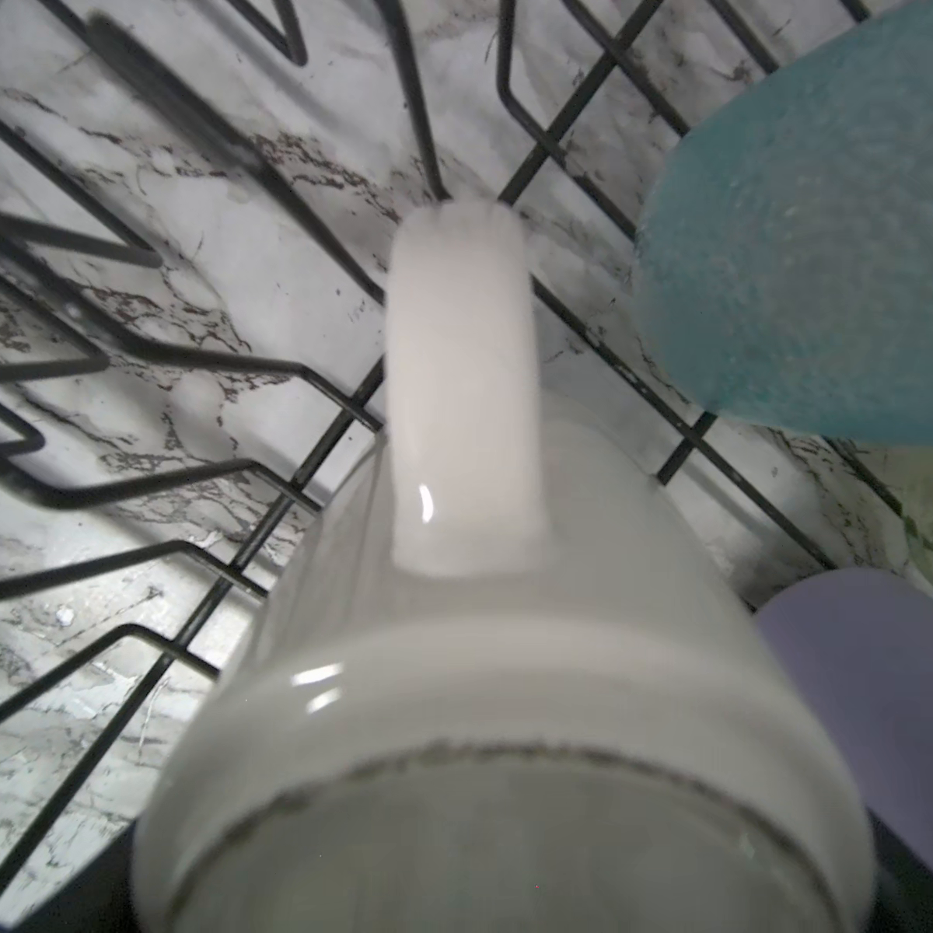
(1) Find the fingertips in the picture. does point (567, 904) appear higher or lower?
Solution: lower
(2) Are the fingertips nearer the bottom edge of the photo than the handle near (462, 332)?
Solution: yes
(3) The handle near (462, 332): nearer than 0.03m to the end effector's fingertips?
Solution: no
